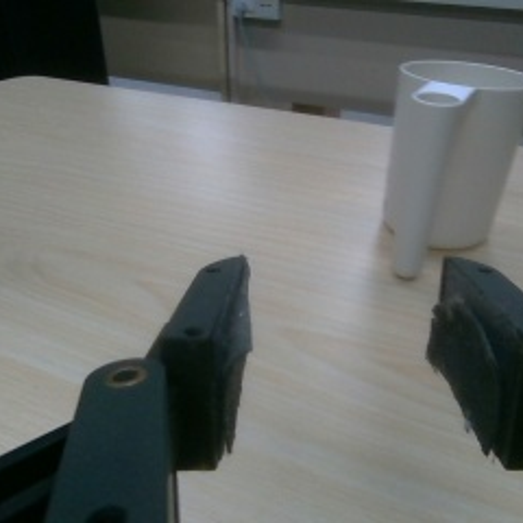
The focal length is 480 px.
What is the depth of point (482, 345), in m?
0.080
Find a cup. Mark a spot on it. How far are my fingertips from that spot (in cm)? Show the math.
Where the fingertips would meet: pixel (337, 289), depth ≈ 11.2 cm
Cup: pixel (463, 101), depth ≈ 21.1 cm
Ahead = object depth - fingertip depth = 21.1 - 11.2 = 9.9 cm
Right of the fingertips ≈ 6.4 cm
Down from the fingertips ≈ -7.8 cm
Total distance = sqrt(ahead^2 + right^2 + down^2) = sqrt(9.9^2 + 6.4^2 + (-7.8)^2) = 14.1 cm
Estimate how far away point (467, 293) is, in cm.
8.9
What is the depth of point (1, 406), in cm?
18.5
